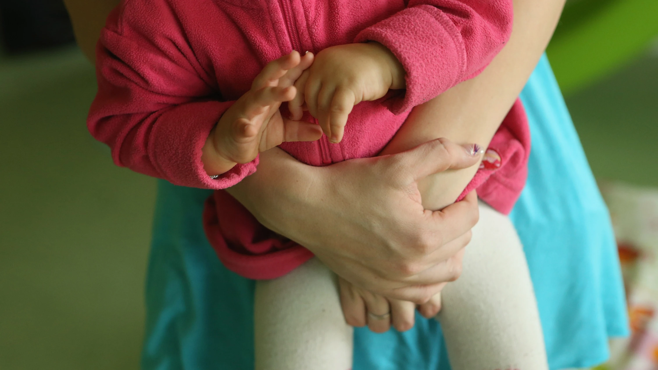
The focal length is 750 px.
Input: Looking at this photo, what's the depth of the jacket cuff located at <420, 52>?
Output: Roughly 20.7 inches
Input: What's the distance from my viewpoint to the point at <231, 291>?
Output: Roughly 29.8 inches
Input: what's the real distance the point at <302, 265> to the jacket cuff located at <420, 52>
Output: Roughly 9.2 inches
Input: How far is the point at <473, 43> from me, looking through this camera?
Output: Roughly 21.5 inches
